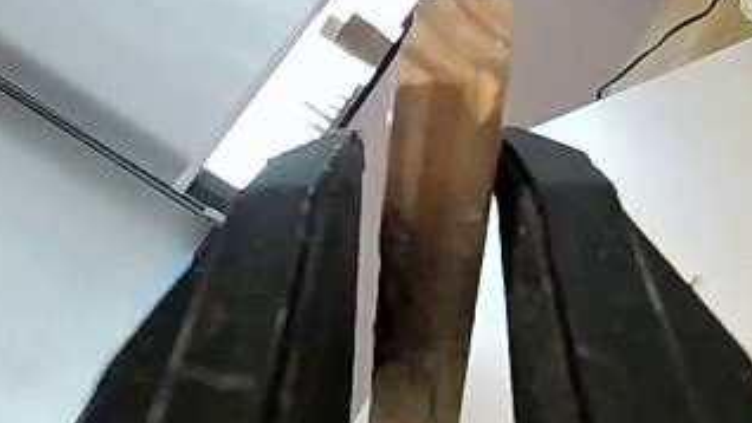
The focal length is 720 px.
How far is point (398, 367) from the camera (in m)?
0.097
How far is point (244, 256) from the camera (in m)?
0.072
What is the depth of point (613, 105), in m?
0.737
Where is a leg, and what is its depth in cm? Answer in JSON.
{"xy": [433, 150], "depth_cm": 8.5}
